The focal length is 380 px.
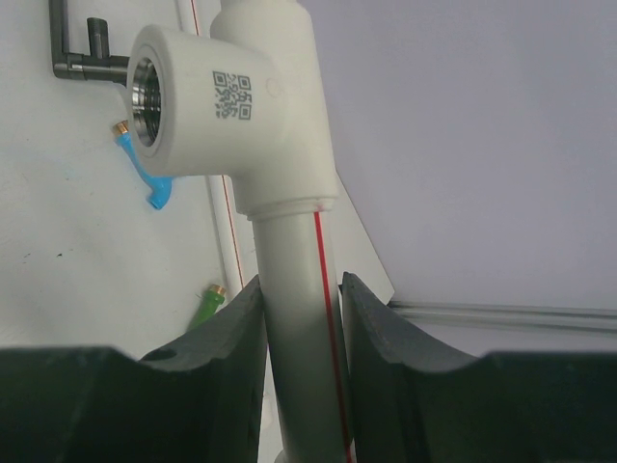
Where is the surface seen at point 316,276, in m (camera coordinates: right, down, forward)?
(0.002, 0.012, 0.117)

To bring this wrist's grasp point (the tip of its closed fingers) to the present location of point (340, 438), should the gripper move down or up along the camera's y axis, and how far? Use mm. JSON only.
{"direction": "down", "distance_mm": 46}

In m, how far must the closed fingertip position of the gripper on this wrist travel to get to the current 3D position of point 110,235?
0.369

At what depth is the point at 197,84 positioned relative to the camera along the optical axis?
8.7 centimetres

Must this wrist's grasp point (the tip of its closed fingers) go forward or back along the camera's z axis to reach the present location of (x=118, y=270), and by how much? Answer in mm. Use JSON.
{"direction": "forward", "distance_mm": 289}

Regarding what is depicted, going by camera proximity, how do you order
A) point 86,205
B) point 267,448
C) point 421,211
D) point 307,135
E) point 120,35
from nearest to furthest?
point 307,135, point 86,205, point 120,35, point 267,448, point 421,211

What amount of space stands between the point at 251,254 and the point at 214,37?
1.556 feet

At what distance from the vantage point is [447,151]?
0.572m

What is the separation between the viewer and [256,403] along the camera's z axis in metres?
0.116

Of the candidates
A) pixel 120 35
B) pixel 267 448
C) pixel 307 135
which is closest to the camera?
pixel 307 135

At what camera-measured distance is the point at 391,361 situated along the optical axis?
0.068m

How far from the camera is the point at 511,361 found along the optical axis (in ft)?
0.115

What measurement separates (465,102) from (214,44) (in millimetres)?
505

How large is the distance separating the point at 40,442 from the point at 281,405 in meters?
0.101

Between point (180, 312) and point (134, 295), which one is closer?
point (134, 295)

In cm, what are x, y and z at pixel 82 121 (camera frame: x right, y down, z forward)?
(-26.1, -13.2, 42.7)

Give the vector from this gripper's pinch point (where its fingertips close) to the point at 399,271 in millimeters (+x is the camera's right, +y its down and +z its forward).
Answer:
(188, 55, 629)

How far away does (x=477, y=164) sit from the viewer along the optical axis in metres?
0.557

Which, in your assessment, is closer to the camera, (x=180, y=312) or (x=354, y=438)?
(x=354, y=438)

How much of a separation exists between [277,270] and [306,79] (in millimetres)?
57

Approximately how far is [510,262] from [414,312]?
0.772ft

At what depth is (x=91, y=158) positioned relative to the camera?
430 millimetres

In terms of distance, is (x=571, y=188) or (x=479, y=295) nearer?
(x=571, y=188)

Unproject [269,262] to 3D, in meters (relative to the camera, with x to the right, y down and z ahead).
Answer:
(-0.013, 0.008, 0.118)

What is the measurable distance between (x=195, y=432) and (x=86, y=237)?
0.427 meters

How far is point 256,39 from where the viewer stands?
10.5 centimetres

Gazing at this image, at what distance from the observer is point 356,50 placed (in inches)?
22.22
